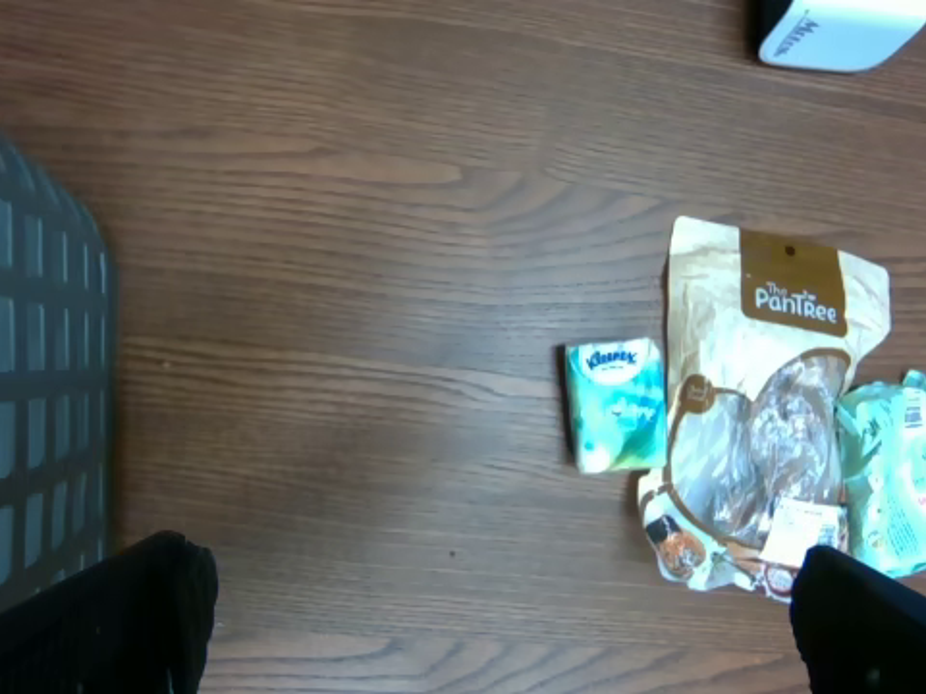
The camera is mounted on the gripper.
Would it be wrong to deny that the teal packet at pixel x=896, y=502 is to the right of the small Kleenex pack at pixel x=616, y=405, from the camera's perspective?
yes
Is the gripper's right side, from the camera's view, the side facing the teal packet at pixel x=896, y=502?
yes
In a horizontally flipped copy of this photo, which side would the small Kleenex pack at pixel x=616, y=405 be on compared with the brown Pantree pouch at pixel x=780, y=309, right or left?
right
With pixel rows counted downward from the top edge, which has the smaller row number, the brown Pantree pouch at pixel x=780, y=309 or the teal packet at pixel x=896, y=502?
the brown Pantree pouch
After rotating the image 180 degrees, would the brown Pantree pouch at pixel x=780, y=309 be shown lower than the teal packet at pixel x=896, y=502?
yes
